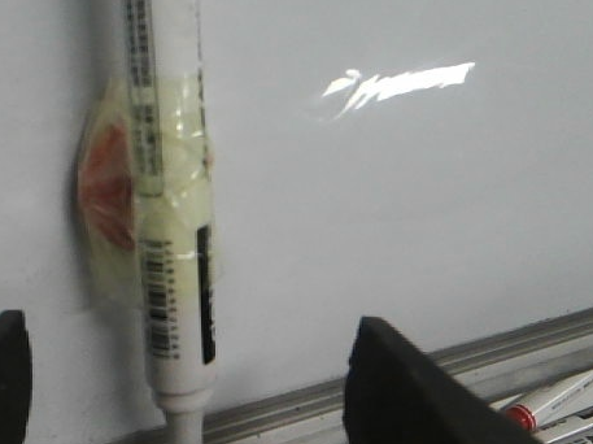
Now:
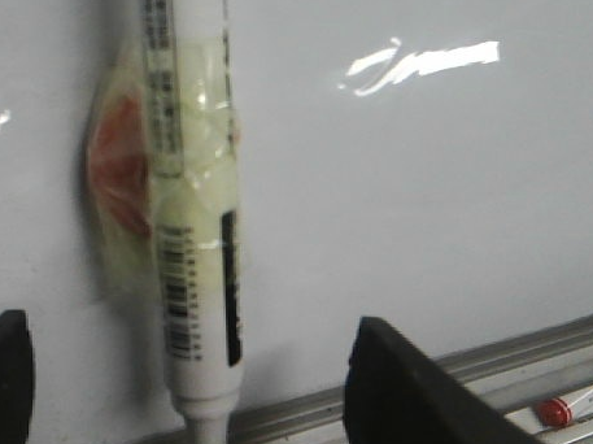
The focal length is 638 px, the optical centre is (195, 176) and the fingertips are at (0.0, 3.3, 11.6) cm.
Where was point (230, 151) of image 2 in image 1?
[204, 173]
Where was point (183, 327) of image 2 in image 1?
[163, 329]
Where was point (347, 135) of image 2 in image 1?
[313, 155]
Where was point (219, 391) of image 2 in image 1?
[196, 386]
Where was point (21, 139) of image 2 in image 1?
[18, 163]
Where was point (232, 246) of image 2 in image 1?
[207, 256]
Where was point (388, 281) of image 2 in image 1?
[353, 289]
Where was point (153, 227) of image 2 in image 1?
[137, 241]
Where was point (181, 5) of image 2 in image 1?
[161, 49]
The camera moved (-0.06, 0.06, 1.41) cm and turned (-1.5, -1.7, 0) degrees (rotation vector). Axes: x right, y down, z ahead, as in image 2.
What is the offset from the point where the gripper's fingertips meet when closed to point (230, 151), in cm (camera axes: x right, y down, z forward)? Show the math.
In image 1: (204, 173)
Lens distortion: small
Corrected for the turn = (204, 173) rotated by (1.5, 1.7, 0) degrees = (223, 156)
Disparity in x = 223 − 230 = -7 px, too small to triangulate
Estimated depth ≈ 11.1 cm
Right of the camera = (x − centre x) × depth ÷ focal length = (230 − 195) × 11.1 ÷ 638 = 0.6 cm
Down from the camera = (y − centre y) × depth ÷ focal length = (151 − 176) × 11.1 ÷ 638 = -0.4 cm
From the fingertips = (right, down, depth) − fingertips = (0.6, -0.4, 11.1) − (0.0, 3.3, 11.6) = (0.6, -3.7, -0.5) cm
Between the fingers? no
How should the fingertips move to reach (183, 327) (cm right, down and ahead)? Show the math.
In image 1: (163, 329)
Lens distortion: small, but there's too little parallax to triangulate reliably
Estimated depth ≈ 11.3 cm
Right of the camera = (x − centre x) × depth ÷ focal length = (183 − 195) × 11.3 ÷ 638 = -0.2 cm
Down from the camera = (y − centre y) × depth ÷ focal length = (327 − 176) × 11.3 ÷ 638 = 2.7 cm
From the fingertips = (right, down, depth) − fingertips = (-0.2, 2.7, 11.3) − (0.0, 3.3, 11.6) = (-0.2, -0.6, -0.3) cm
Between the fingers? yes
